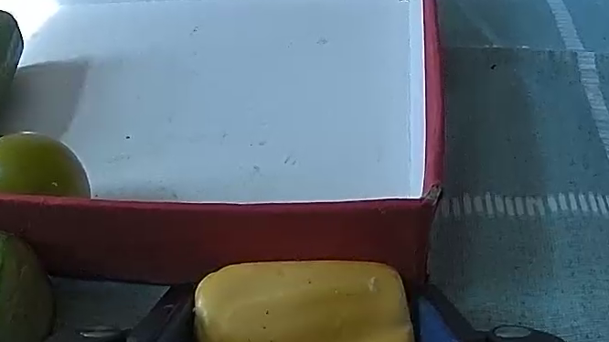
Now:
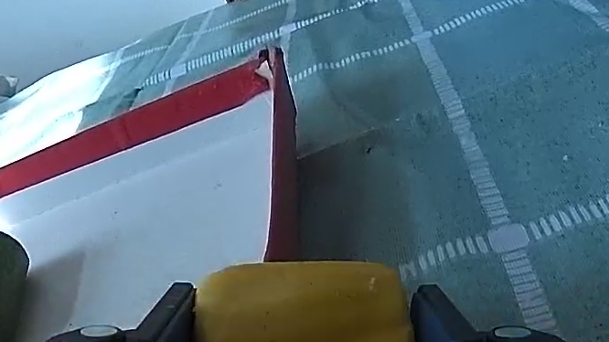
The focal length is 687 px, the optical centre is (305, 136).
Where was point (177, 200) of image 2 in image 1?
[273, 42]
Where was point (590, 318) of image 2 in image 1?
out of view
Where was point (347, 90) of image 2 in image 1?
out of view
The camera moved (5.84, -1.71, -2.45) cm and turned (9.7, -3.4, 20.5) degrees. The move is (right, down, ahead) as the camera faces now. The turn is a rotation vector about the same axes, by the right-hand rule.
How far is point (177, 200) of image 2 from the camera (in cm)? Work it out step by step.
Match in image 1: (273, 42)
Lens distortion: small
Corrected for the turn = (273, 42) rotated by (-9.7, 3.4, -20.5) degrees = (303, 166)
Shift in x = 303 - 177 = 126 px
Pixels from centre = 303 - 305 = -2 px
Depth = (focal length · move right - pixels from centre · move ahead) / shift = (687 · 5.84 - (-2) · (-2.45)) / 126 = (4012.08 - 4.9) / 126 = 4007.18 / 126 = 31.8 cm
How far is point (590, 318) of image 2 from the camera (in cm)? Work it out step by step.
Match in image 1: out of view, so can't triangulate
Estimated depth ≈ 17.0 cm
